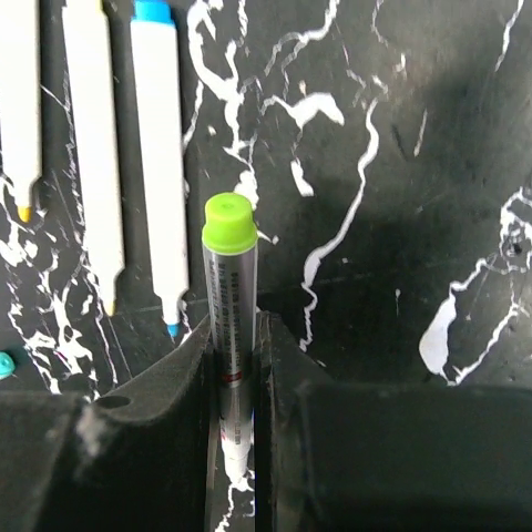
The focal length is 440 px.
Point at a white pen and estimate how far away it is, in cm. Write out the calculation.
Position in the image: (84, 22)
Endpoints: (78, 158), (117, 155)
Apparent size = sqrt((117 - 78)**2 + (158 - 155)**2) = 39 px
Actual size ~ 1.3 cm
Distance = focal length * actual size / apparent size = 440 * 1.3 / 39 = 14.7 cm
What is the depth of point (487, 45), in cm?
10.4
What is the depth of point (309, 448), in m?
0.034
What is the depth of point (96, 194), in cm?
15.5
